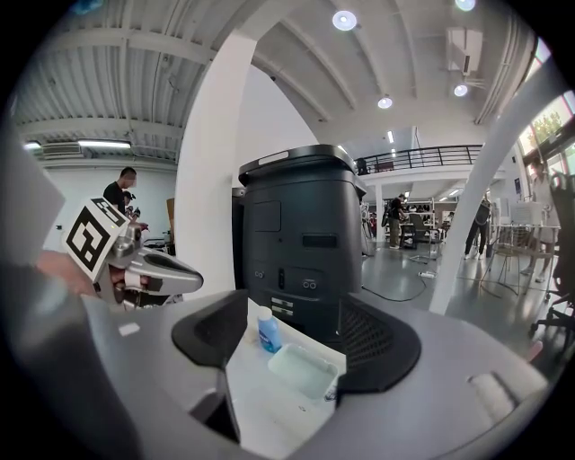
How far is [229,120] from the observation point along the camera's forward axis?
0.549m

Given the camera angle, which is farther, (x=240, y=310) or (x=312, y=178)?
(x=312, y=178)

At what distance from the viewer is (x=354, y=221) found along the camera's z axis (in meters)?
0.450

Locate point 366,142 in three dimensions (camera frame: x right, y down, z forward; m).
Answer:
(3.054, -3.386, 4.493)

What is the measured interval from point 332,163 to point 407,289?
1.972 metres

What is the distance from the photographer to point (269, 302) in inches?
21.44

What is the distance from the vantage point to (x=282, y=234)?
513 millimetres

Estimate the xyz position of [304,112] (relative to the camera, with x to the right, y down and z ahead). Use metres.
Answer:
(0.547, -4.343, 4.246)

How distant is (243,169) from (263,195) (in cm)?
14.2

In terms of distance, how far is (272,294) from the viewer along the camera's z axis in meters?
0.537

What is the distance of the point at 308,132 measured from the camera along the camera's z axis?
262.6cm

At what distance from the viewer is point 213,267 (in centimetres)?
53.1

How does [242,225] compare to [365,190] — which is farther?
[242,225]

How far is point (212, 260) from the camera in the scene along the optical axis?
52.9 cm

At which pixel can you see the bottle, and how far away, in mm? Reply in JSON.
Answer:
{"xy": [268, 331], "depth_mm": 236}

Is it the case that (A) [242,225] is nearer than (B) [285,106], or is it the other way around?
(A) [242,225]

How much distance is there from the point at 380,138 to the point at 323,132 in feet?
7.563

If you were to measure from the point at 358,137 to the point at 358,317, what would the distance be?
20.277ft
